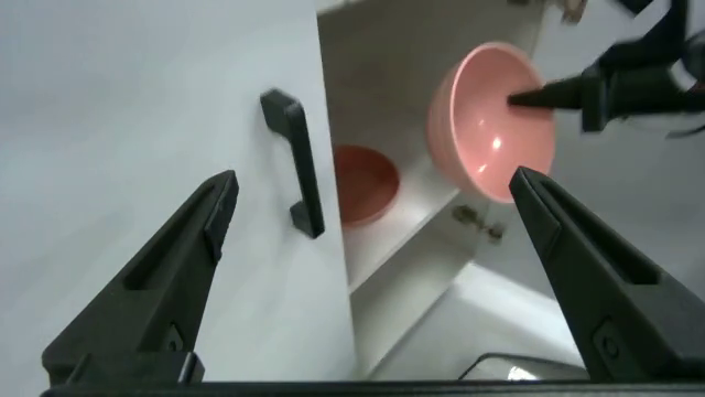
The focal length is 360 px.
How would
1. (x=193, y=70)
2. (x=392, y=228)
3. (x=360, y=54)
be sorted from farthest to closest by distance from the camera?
(x=360, y=54) > (x=392, y=228) > (x=193, y=70)

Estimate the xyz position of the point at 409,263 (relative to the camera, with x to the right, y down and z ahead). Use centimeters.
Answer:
(11.3, 12.3, 73.4)

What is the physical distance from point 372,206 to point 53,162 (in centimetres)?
36.0

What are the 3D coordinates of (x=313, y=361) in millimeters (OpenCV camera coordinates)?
(-38, 153, 348)

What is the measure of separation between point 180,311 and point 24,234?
0.276 ft

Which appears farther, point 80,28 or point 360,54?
point 360,54

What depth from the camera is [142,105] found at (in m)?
0.134

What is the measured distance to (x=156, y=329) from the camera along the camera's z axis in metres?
0.073

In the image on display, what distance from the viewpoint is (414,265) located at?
73.1cm

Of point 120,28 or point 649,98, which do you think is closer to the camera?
point 120,28

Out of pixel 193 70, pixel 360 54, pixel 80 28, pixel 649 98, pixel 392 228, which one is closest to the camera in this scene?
pixel 80 28

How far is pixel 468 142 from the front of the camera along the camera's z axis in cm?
38.5

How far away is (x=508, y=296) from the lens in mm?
812

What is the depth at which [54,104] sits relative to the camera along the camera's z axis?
114 mm

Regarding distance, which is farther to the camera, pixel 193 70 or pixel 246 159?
pixel 246 159

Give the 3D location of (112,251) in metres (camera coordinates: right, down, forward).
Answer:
(-0.100, 0.021, 0.150)

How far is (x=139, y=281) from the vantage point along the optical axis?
8.2 centimetres

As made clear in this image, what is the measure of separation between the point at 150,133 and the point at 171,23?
0.041 metres

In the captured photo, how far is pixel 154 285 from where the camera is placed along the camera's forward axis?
0.268 ft

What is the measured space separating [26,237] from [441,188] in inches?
17.60

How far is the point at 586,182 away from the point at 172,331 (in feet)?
1.892

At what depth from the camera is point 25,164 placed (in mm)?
116
